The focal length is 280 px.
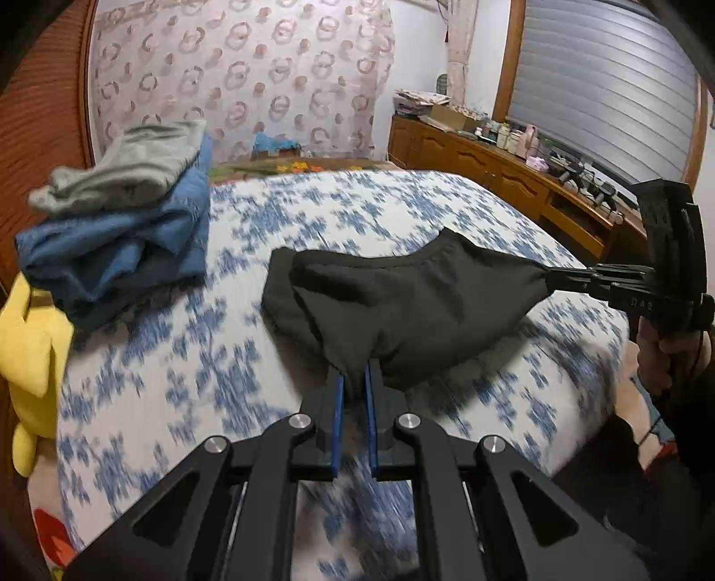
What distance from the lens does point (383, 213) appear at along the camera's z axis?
342mm

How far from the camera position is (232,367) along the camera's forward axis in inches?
6.38

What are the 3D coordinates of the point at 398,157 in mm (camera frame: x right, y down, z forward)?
(362, -1176, 2092)

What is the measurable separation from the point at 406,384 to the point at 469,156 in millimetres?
1714

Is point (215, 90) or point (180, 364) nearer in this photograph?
point (180, 364)

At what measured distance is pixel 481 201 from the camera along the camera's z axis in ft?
1.455

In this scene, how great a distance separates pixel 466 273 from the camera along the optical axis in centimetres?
21.1

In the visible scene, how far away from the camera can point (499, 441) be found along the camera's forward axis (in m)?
0.063

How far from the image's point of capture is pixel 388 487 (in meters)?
0.121

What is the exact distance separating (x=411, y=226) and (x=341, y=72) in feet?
6.510

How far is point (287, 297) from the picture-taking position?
0.188 meters

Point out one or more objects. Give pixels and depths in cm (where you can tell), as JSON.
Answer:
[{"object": "blue-flowered bedspread", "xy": [188, 349], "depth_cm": 16.5}, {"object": "cluttered wooden dresser", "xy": [492, 179], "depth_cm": 133.4}, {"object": "yellow plush toy", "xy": [31, 349]}, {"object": "grey garment", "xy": [134, 171]}]

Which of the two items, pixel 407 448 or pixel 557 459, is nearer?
pixel 407 448

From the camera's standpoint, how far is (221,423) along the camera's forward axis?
134 mm

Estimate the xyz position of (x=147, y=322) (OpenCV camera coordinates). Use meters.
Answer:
(-0.166, 0.021, 0.173)

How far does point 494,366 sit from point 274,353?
0.162m

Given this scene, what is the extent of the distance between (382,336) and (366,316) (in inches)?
0.70

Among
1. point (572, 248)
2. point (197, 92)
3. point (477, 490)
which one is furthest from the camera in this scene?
point (197, 92)
